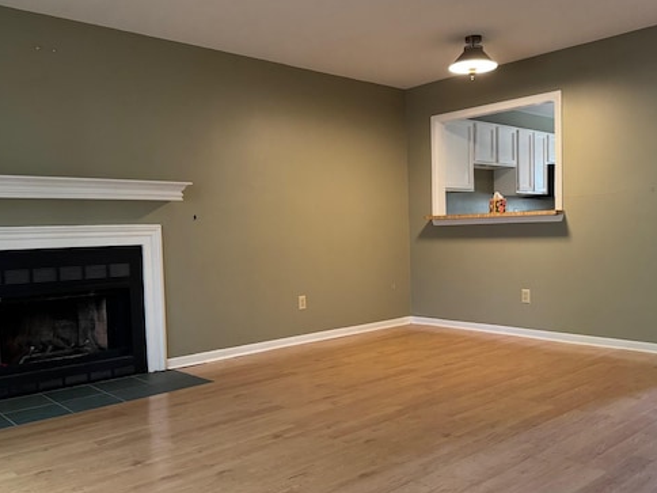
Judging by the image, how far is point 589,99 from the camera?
15.4ft

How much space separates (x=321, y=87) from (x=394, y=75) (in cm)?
73

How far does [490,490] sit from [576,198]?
3.29m

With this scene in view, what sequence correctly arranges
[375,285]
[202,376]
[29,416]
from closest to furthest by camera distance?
[29,416]
[202,376]
[375,285]

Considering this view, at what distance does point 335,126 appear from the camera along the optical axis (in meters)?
5.46

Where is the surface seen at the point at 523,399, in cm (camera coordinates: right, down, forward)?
(112, 88, 329)

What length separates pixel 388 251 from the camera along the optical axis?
5928mm

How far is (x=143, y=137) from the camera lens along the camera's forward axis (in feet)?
14.0

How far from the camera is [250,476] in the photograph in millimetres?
2393

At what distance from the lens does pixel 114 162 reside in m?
4.12

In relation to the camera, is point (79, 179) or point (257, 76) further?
point (257, 76)

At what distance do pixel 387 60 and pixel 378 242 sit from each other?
177 cm

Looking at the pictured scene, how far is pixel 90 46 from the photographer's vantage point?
13.2 feet

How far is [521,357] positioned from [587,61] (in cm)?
245

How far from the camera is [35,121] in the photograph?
3784 millimetres

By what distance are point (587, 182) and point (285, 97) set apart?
104 inches

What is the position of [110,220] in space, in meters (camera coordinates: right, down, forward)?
(-1.54, -0.18, 4.09)

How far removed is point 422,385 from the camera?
3676 millimetres

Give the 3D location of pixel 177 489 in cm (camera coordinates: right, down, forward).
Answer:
(-60, 97, 229)

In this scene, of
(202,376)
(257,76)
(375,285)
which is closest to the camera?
(202,376)

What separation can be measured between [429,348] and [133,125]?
2904 millimetres

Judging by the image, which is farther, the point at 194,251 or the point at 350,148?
the point at 350,148
